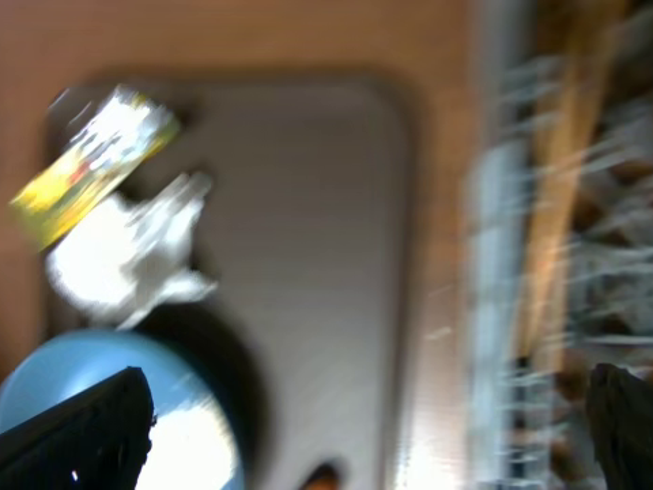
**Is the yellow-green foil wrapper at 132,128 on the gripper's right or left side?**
left

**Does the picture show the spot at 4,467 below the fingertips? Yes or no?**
yes

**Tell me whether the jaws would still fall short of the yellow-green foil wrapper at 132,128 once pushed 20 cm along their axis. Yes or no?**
yes

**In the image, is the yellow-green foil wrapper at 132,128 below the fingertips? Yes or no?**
no

